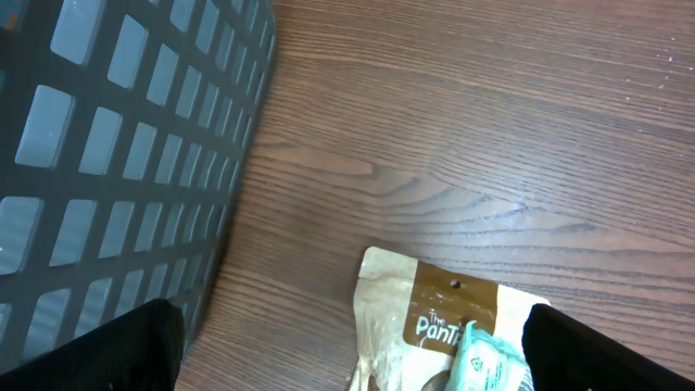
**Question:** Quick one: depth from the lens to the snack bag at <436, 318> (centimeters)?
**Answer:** approximately 27.1 centimeters

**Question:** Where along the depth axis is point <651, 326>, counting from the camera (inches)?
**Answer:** approximately 10.7 inches

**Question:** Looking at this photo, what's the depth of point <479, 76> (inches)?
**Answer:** approximately 11.9 inches

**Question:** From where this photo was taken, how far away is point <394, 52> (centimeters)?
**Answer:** approximately 31.3 centimeters

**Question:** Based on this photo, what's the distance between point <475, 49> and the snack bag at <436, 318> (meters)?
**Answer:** approximately 0.228 meters

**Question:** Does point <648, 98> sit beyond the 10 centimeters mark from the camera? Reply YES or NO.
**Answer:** YES

